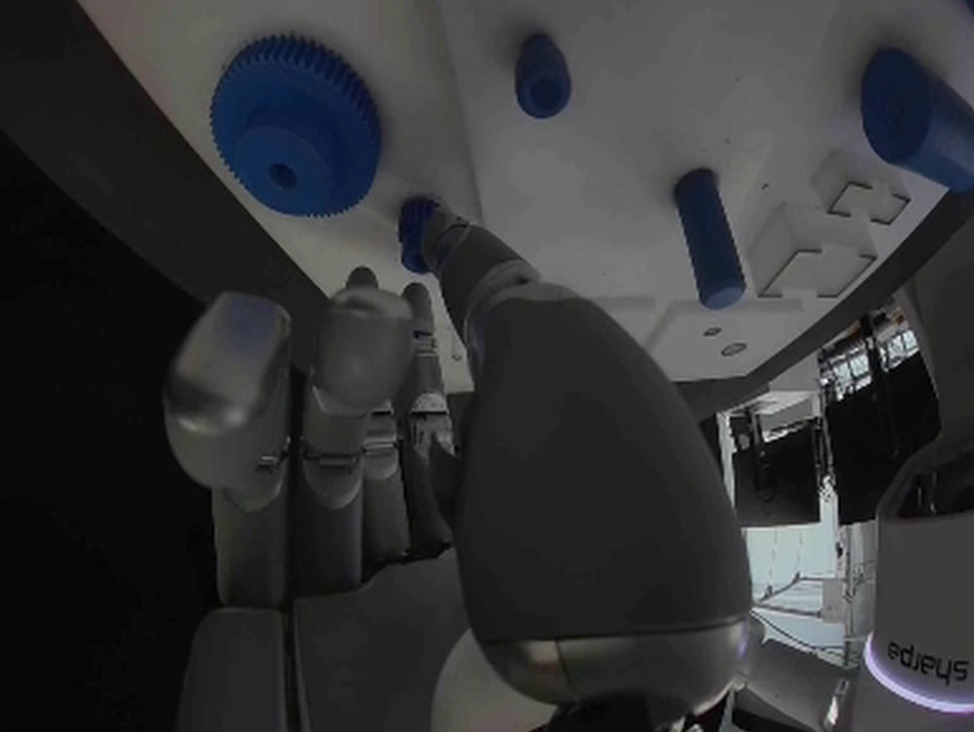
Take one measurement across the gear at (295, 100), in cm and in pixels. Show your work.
Actual span ≈ 5.2 cm
Edges: (295, 36), (295, 215)
Span in the image = 215 - 36 = 179 px
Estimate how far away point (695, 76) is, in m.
0.069
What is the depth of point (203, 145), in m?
0.103
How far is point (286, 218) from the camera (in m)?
0.144
